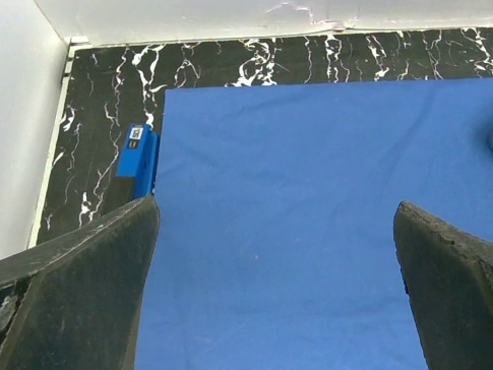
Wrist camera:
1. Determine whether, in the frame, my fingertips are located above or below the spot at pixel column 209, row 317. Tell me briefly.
The fingertips appear above the spot at pixel column 209, row 317 in the frame.
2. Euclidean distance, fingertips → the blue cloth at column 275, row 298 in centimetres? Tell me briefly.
My estimate: 29.3 cm.
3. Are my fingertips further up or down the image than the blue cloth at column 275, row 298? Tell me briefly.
In the image, the fingertips appear further up.
